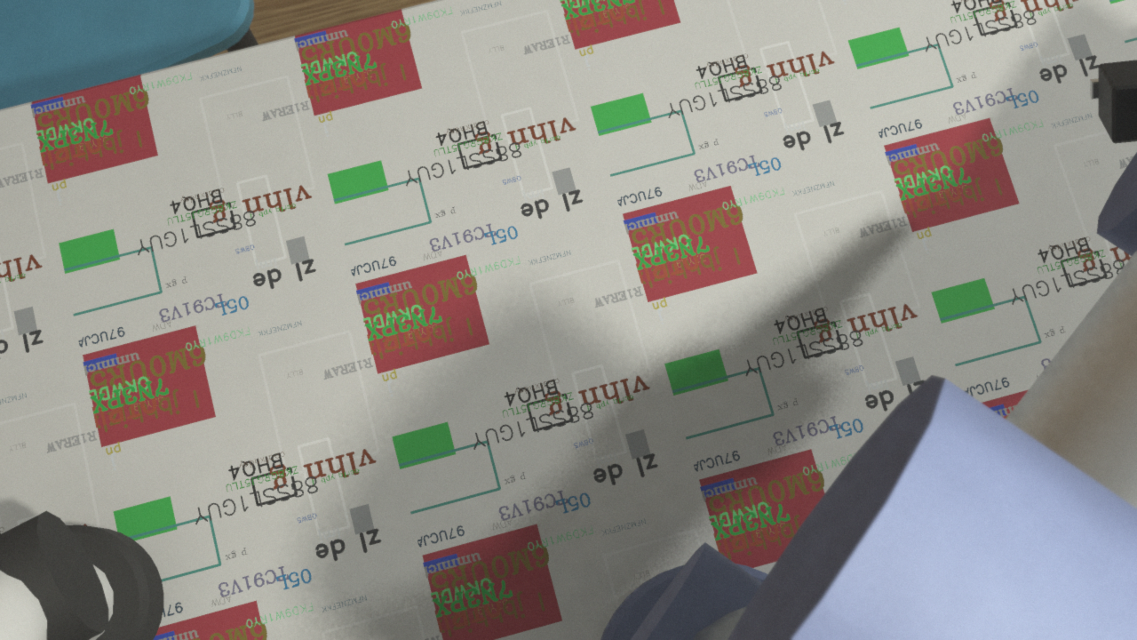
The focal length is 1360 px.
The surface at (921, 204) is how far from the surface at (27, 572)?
0.517 m.
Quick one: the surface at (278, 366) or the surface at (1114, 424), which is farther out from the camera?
The surface at (278, 366).
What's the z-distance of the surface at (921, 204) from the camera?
0.794 m.
